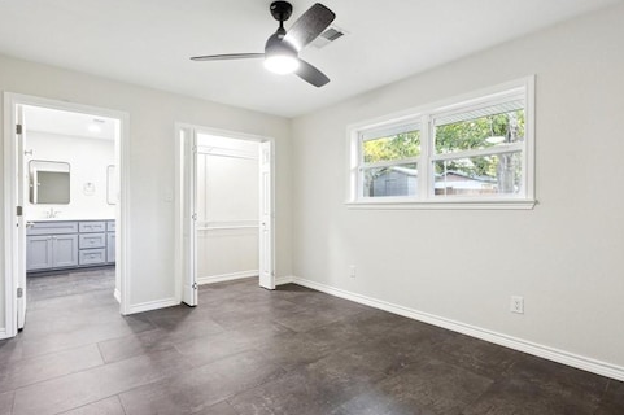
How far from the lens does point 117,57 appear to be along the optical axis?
9.77 feet

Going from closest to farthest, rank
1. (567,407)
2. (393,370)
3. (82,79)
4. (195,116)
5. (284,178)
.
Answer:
(567,407)
(393,370)
(82,79)
(195,116)
(284,178)

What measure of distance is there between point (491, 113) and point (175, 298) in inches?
149

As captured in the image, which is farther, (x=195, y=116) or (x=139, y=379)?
(x=195, y=116)

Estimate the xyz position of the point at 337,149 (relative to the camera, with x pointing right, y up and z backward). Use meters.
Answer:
(0.33, 0.74, -4.32)

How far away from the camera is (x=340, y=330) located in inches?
122

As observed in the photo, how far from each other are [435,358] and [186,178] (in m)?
3.16

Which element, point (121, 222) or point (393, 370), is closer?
point (393, 370)

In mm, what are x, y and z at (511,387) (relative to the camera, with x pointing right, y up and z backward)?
(1264, -1141, -2122)

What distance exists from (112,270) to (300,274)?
3484mm

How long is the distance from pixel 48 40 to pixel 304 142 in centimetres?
297

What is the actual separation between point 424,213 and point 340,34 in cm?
181

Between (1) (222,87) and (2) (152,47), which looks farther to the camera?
(1) (222,87)

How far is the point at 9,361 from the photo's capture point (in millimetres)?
2397

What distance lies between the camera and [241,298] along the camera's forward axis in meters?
4.15

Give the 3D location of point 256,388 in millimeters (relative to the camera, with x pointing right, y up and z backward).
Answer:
(-352, -1139, -2075)

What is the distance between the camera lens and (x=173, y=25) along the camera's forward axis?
8.15 ft

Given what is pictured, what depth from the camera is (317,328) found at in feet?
10.2

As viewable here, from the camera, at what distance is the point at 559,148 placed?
250cm

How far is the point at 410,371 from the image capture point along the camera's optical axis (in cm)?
232

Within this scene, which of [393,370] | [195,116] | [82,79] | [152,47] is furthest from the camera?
[195,116]

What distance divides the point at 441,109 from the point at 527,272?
1615mm

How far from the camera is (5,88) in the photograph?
2.91 meters
